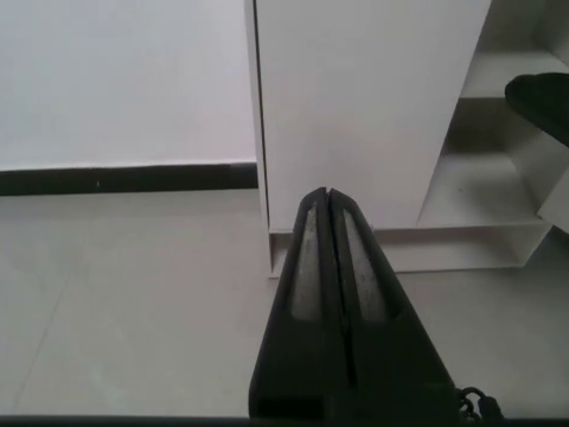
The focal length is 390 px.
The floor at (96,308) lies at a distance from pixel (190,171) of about 28.5 cm.
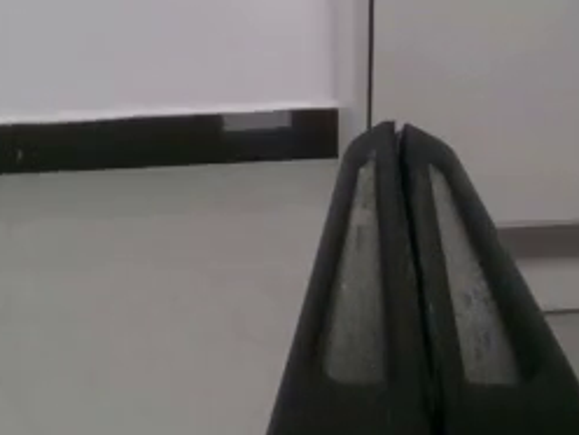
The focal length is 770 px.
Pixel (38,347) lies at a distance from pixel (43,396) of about 4.9 cm.
